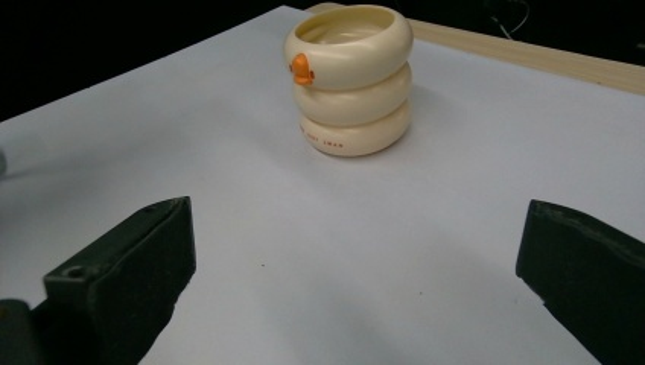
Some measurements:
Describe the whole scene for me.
A cream-coloured cup shaped like stacked rings, with a small orange beak on its side, stands on a white surface. Two dark gripper fingers reach in from the lower left and right. The background behind the table is mostly black, with a strip of light wood along the far edge.
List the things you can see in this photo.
A cream ringed cup with an orange beak, a white tabletop and two dark gripper fingers.
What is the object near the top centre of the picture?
A cream cup or holder with a duck-like beak
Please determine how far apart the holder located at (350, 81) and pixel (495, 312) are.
173 millimeters
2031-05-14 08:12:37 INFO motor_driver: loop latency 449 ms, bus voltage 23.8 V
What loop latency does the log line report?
449 ms
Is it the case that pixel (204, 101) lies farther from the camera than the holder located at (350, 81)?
yes
